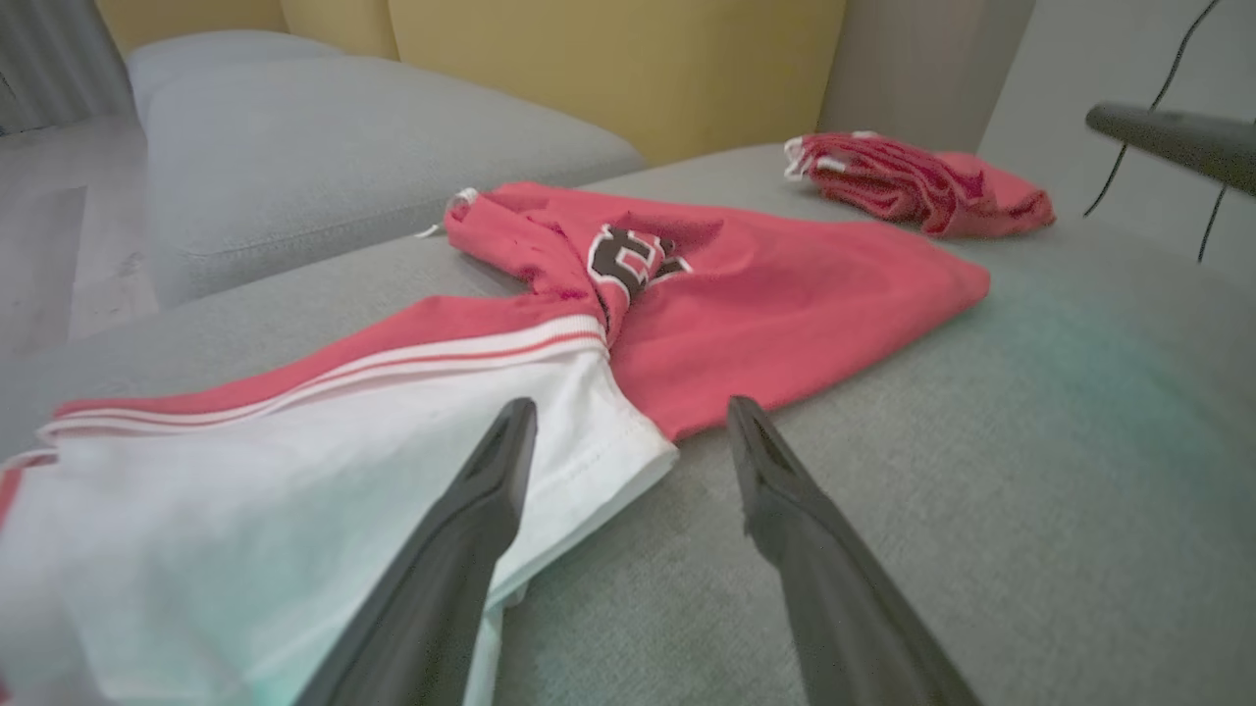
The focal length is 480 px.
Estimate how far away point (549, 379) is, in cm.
15.7
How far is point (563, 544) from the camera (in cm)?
12.8
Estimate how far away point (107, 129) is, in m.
1.959
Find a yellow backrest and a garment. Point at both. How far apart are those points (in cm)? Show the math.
Yellow backrest: pixel (695, 75), depth ≈ 62.7 cm
Garment: pixel (944, 189), depth ≈ 30.8 cm
Offset in the image plane ≈ 30.1 cm
Depth offset = 62.7 - 30.8 = 31.9 cm
Straight-line distance = sqrt(offset in the image plane^2 + depth offset^2) = sqrt(30.1^2 + 31.9^2) = 43.9 cm
